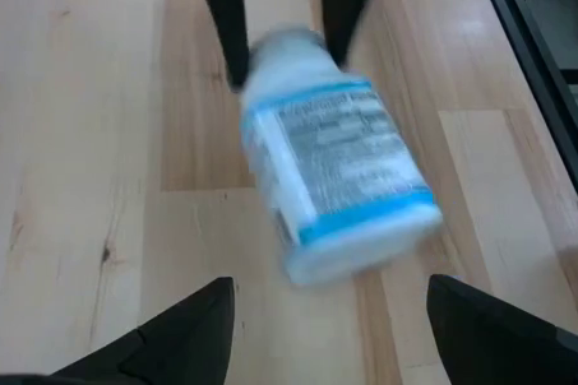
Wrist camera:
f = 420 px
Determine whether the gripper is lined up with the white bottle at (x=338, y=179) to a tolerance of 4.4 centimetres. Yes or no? Yes.
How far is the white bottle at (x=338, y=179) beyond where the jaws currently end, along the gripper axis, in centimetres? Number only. 2.7
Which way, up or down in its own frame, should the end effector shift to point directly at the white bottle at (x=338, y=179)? up
